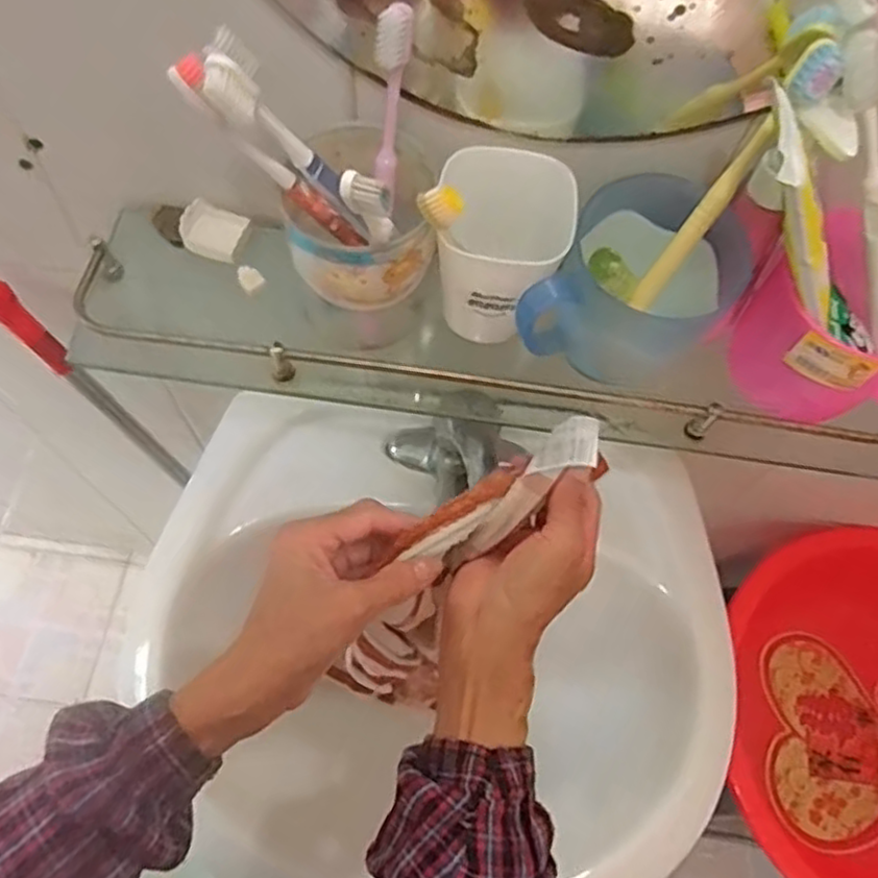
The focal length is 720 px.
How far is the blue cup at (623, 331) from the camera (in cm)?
38.4
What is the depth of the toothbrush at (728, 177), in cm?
35.3
